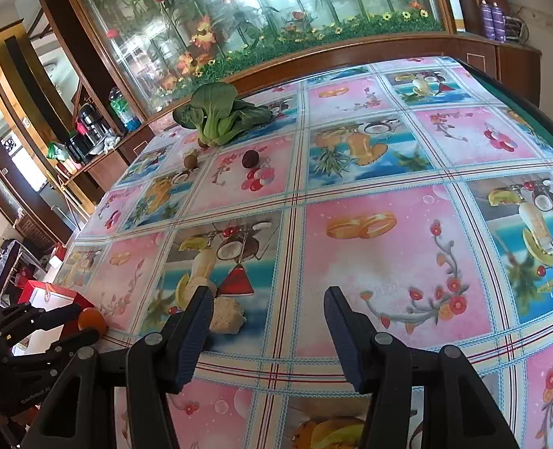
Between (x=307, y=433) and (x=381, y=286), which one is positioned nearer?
(x=307, y=433)

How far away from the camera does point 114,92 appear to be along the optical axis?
1.070 m

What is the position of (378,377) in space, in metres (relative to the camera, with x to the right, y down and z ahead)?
(0.032, 0.047, 0.061)

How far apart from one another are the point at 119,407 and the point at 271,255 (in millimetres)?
190

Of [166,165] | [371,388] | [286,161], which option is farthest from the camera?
[166,165]

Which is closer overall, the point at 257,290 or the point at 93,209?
the point at 257,290

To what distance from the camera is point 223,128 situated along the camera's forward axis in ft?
1.176

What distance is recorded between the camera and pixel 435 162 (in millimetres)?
191

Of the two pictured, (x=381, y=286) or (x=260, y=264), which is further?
(x=260, y=264)

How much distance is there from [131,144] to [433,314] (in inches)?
62.59

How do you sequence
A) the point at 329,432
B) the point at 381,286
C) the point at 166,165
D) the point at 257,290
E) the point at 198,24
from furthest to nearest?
the point at 198,24 → the point at 166,165 → the point at 257,290 → the point at 381,286 → the point at 329,432

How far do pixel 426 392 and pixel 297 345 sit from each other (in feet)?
0.288

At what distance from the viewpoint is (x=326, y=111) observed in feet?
1.095

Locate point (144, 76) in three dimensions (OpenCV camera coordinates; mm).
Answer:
(-762, -870, 1095)

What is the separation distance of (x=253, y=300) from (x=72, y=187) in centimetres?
225.5

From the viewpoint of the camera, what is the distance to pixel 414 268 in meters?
0.138

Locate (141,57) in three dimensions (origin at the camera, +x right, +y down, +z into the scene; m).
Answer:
(-0.764, -0.962, 1.006)

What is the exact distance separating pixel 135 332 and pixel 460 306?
0.831 feet

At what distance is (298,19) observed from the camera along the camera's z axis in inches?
34.31

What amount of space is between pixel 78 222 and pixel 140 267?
2264 mm

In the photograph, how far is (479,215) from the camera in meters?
0.139

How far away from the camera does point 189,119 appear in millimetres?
358

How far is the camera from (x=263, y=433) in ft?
0.330
